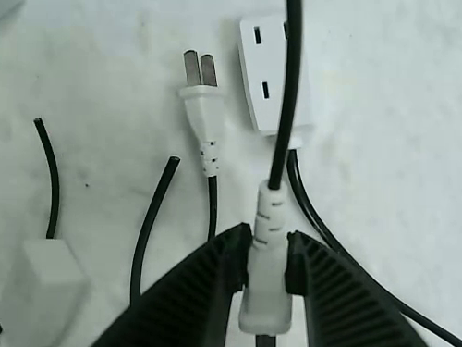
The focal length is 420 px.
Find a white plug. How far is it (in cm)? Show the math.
Location: (45, 286)
Endpoints: (7, 281), (74, 313)
Span in the image = √((74 − 7)² + (313 − 281)²) = 74 px
Physical span ≈ 3.8 cm
Distance from the camera = focal length × physical span ÷ span in the image = 420 × 3.8 ÷ 74 = 21.6 cm
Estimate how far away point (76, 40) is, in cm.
19.8
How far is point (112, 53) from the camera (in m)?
0.20
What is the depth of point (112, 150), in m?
0.20
